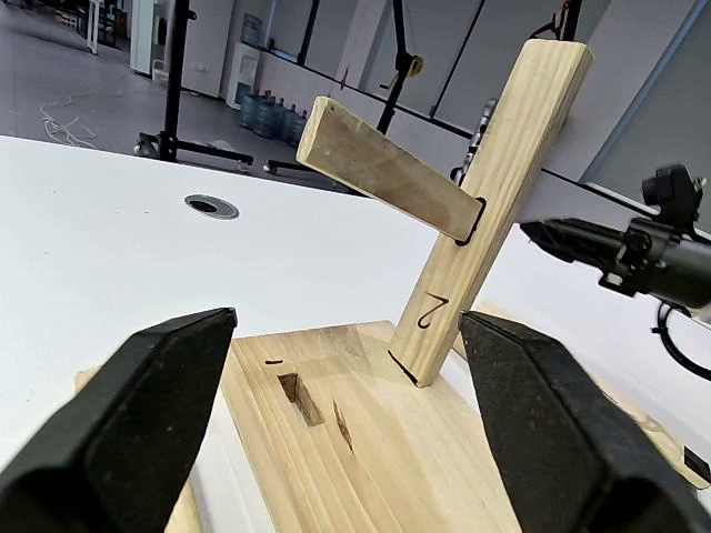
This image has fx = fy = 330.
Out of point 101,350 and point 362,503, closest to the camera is point 362,503.
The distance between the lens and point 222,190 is 443 mm.
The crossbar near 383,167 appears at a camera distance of 149 mm.
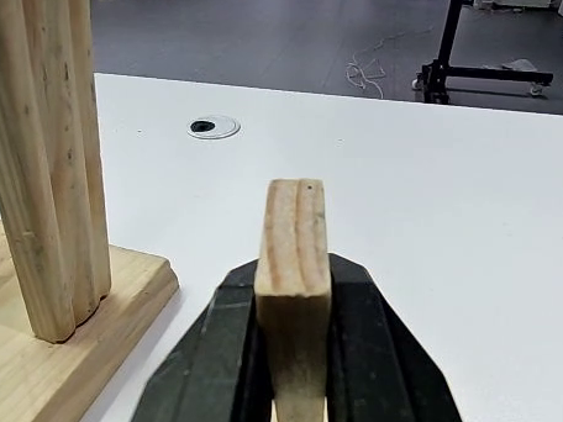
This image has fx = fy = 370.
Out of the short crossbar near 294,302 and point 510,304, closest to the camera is the short crossbar near 294,302.
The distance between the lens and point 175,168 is 326 mm.
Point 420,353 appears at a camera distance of 60 mm.
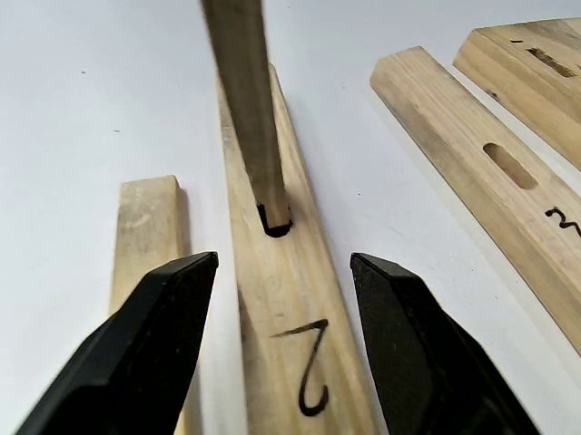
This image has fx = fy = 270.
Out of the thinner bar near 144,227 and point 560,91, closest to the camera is the thinner bar near 144,227.
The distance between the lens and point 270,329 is 100 mm.
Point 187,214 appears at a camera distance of 145 mm.
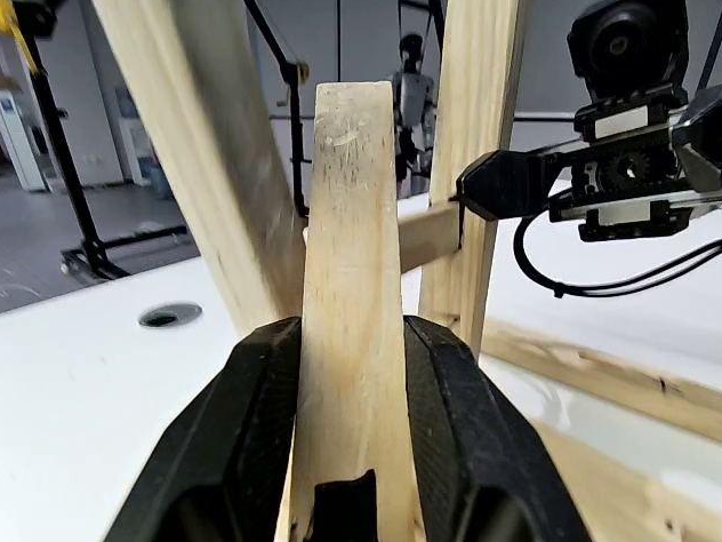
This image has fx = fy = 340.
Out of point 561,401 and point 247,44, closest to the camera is point 247,44.
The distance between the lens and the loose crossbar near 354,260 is 100 mm.
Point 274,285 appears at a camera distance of 112 mm.
